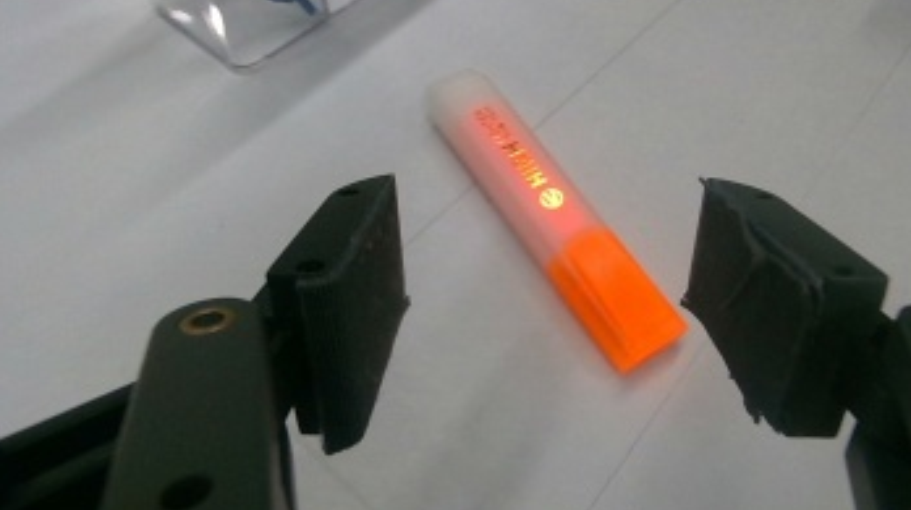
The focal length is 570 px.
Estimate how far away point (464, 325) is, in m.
0.172
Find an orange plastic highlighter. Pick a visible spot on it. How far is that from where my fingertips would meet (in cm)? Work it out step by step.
Where the fingertips would meet: pixel (535, 250), depth ≈ 10.8 cm
Orange plastic highlighter: pixel (551, 218), depth ≈ 17.6 cm
Ahead = object depth − fingertip depth = 17.6 − 10.8 = 6.8 cm
Right of the fingertips ≈ 0.8 cm
Down from the fingertips ≈ -1.3 cm
Straight-line distance = √(ahead² + right² + down²) = √(6.8² + 0.8² + (-1.3)²) = 7.0 cm
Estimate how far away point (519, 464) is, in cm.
15.3
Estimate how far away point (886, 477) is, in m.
0.067
